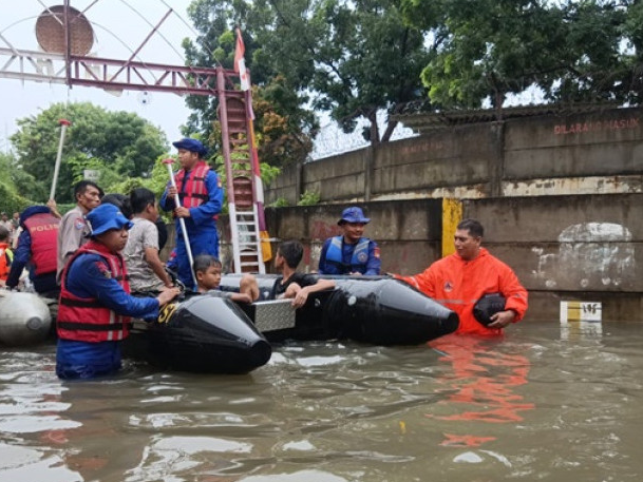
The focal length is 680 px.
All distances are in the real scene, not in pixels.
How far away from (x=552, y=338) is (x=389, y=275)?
69.6 inches

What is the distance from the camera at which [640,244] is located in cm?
797

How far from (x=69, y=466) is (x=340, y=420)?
1.34 metres

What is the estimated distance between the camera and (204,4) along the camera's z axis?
2500 centimetres

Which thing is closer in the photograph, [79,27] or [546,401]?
[546,401]

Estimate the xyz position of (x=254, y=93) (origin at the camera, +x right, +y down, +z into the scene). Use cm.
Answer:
(-205, -454, 2085)

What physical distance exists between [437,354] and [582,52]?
875 cm

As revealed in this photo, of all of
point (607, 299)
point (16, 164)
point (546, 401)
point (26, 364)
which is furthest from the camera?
point (16, 164)

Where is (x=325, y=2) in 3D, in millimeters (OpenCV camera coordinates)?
(119, -6921, 19739)

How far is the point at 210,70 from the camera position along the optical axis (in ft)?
47.1

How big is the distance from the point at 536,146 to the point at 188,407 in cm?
902

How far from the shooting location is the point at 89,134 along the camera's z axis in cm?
3989

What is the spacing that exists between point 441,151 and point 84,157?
24925 millimetres

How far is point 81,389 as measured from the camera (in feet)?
14.3

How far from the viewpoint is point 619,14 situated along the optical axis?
1155 cm

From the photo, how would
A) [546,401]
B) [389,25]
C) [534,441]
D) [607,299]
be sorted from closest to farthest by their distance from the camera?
[534,441] → [546,401] → [607,299] → [389,25]

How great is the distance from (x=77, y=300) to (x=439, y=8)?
11.4 meters

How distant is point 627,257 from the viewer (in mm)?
8022

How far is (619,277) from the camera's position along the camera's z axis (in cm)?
805

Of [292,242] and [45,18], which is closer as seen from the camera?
[292,242]

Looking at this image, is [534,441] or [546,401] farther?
[546,401]

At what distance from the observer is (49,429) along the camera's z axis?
133 inches

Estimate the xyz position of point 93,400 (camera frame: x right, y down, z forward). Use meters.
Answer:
(-1.37, 0.96, 4.04)
